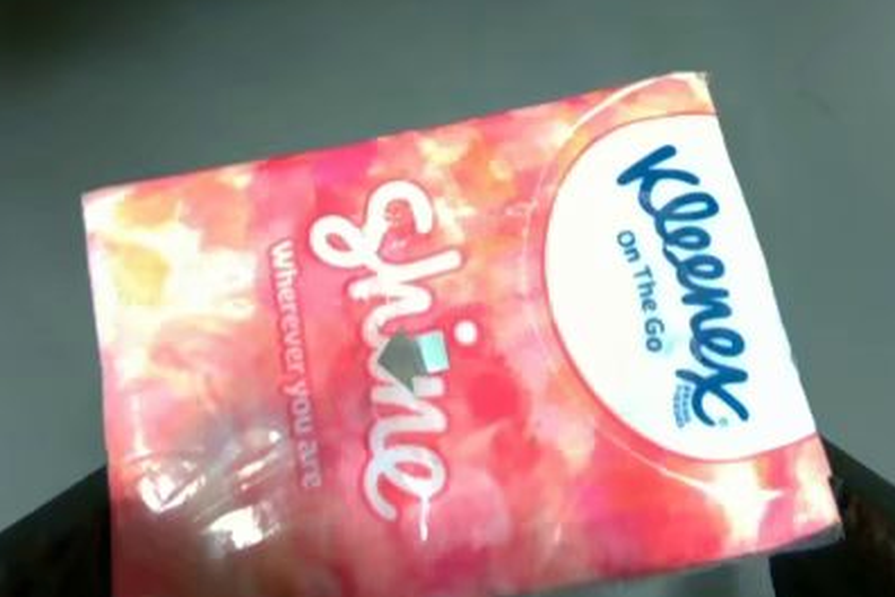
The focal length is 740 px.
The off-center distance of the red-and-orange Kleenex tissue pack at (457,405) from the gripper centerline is 0.2 cm to the left.
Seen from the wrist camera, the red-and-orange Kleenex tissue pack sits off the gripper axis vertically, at 2.2 cm up.
